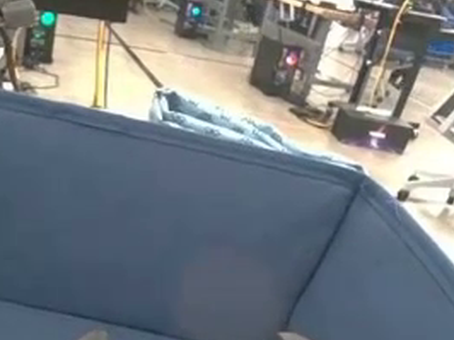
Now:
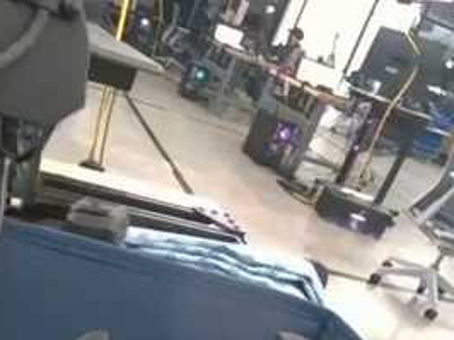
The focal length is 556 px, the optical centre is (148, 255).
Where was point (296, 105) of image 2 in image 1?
[299, 26]
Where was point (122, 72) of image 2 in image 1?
[110, 4]
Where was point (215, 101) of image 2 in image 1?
[215, 36]
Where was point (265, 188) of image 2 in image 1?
[278, 118]
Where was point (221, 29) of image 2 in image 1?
out of view
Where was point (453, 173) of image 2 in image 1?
out of view
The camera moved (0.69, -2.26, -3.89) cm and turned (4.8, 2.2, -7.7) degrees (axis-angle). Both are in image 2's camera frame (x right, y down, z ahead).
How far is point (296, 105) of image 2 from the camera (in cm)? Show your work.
In image 1: (299, 26)
Lens distortion: small
Without the rotation = (299, 26) rotated by (-4.8, -2.2, 7.7) degrees = (297, 100)
Disparity in y = 100 - 105 = -5 px, too small to triangulate
Estimated depth: about 467.3 cm
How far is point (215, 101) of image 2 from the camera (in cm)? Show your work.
In image 1: (215, 36)
Lens distortion: small
Without the rotation = (215, 36) rotated by (-4.8, -2.2, 7.7) degrees = (217, 98)
Disparity in y = 98 - 101 = -3 px, too small to triangulate
Estimated depth: about 543.4 cm
